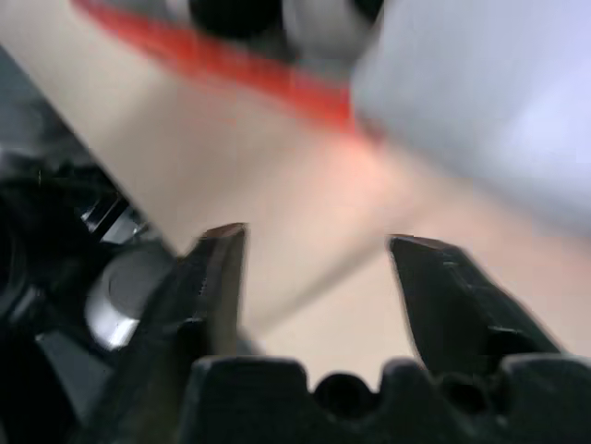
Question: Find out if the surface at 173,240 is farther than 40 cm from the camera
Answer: No.

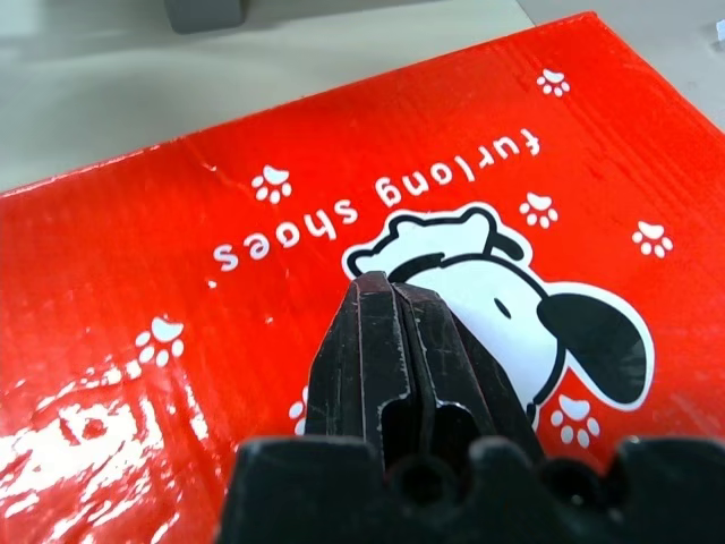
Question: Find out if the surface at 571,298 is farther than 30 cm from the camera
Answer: No.

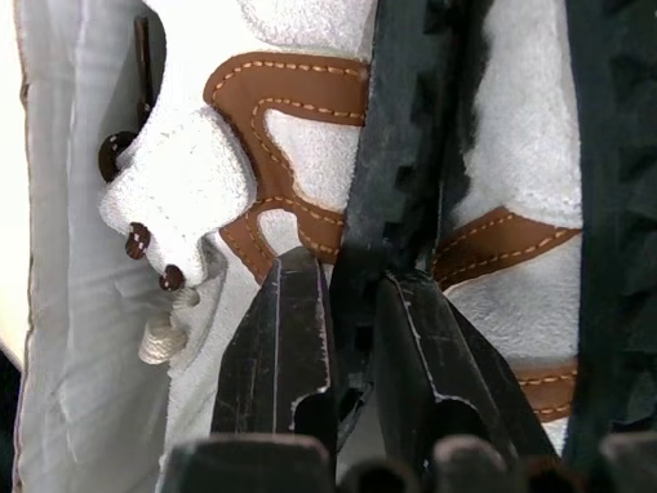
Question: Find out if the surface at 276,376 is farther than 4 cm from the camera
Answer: Yes.

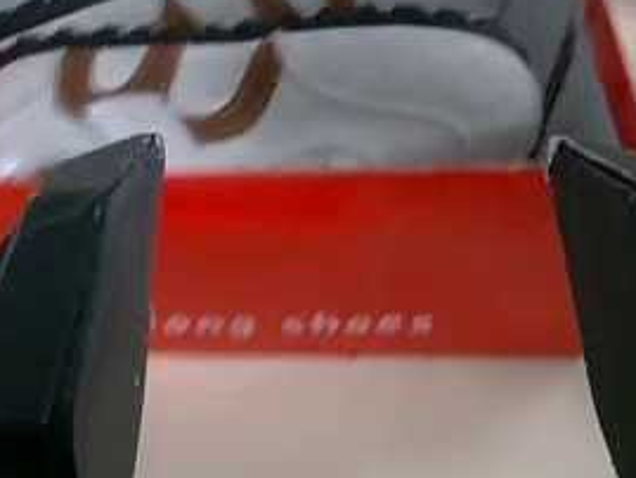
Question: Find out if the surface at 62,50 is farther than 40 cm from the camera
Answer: No.

